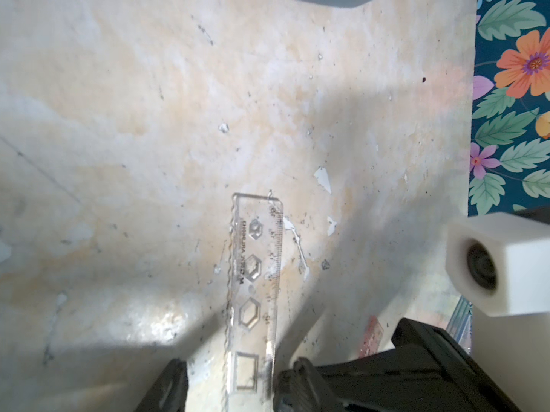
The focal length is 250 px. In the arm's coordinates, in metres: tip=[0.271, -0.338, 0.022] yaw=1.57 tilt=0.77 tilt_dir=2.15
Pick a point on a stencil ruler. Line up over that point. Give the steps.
Stencil ruler: pixel (255, 211)
Going straight down, the gripper lands at: (225, 356)
Offset right in the image ≈ 0.015 m
Offset up in the image ≈ 0.056 m
Image right, in the arm's axes = (cos(yaw), sin(yaw)) = (cos(1.57), sin(1.57)) = (0.001, 1.000)
Image up, in the arm's axes = (-sin(yaw), cos(yaw)) = (-1.000, 0.001)
Move = offset right × image right + offset up × image up = 0.015 × (0.001, 1.000) + 0.056 × (-1.000, 0.001) = (-0.056, 0.015) m
Target = tip + move = (0.271, -0.338) + (-0.056, 0.015) = (0.215, -0.323) m
Length of the move = √((-0.056)² + 0.015²) = 0.058 m
Lined up to begin with (within 0.02 m)? 0.058 ≥ 0.02, so no
